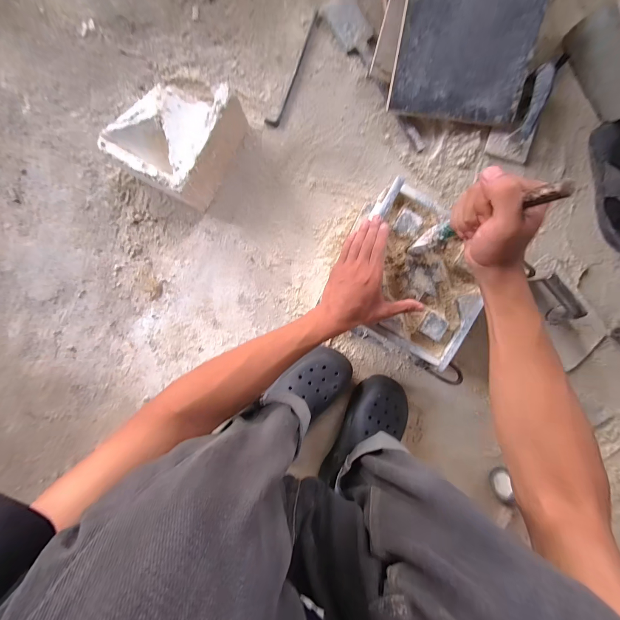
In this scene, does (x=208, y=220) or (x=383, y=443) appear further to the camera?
(x=208, y=220)

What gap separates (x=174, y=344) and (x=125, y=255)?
8.26 inches

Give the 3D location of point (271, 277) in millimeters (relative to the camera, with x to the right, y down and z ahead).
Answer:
(-79, -66, 560)

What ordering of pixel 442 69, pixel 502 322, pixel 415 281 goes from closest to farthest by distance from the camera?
pixel 502 322 < pixel 415 281 < pixel 442 69

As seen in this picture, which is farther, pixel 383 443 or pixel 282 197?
pixel 282 197

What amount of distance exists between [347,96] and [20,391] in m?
0.895

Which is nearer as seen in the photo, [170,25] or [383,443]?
[383,443]

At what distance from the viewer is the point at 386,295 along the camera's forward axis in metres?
0.454

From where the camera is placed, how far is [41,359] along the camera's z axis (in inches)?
21.96

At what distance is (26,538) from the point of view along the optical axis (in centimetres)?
12.3

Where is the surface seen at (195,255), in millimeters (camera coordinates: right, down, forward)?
(-234, -112, 555)

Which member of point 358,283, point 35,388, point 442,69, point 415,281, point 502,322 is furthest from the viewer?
point 35,388

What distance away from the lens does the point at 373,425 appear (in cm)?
50.9

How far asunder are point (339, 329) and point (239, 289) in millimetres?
258

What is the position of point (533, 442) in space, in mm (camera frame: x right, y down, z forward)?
(226, 134, 274)

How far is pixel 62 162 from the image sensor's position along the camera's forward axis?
21.69 inches

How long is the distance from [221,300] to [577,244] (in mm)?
751

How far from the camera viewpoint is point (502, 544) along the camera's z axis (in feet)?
0.587

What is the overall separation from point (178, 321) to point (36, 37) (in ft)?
2.013

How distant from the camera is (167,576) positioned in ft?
0.325

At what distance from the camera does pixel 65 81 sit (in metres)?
0.541

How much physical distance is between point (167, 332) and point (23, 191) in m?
0.406

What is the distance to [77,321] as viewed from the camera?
55.9 centimetres
